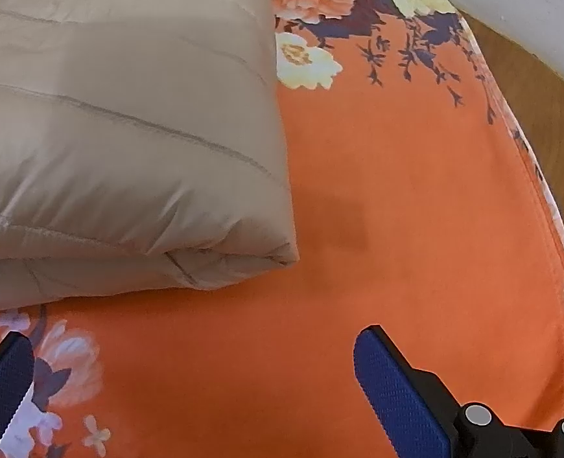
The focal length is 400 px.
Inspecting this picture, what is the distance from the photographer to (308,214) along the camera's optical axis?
23.2 centimetres

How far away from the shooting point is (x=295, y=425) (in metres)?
0.180

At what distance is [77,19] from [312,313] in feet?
0.617

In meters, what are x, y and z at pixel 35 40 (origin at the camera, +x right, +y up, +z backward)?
(-0.103, 0.085, -0.135)

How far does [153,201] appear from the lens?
0.136 meters

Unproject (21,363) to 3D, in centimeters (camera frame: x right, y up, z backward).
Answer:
(-6.8, -3.7, -8.5)

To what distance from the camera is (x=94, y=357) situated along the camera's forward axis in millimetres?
184

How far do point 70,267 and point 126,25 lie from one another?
4.55 inches

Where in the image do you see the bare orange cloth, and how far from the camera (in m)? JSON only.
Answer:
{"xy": [393, 213], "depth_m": 0.237}

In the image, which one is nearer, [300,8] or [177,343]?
[177,343]

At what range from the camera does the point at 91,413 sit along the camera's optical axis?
17.1 cm

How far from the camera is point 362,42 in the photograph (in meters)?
0.303

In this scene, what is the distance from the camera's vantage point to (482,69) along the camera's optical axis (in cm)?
30.2

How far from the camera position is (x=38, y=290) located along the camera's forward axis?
0.168 metres

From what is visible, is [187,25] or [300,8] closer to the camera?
[187,25]

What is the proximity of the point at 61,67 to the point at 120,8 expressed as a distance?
50 mm

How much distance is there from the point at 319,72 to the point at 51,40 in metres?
0.197

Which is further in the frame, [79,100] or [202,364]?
[202,364]
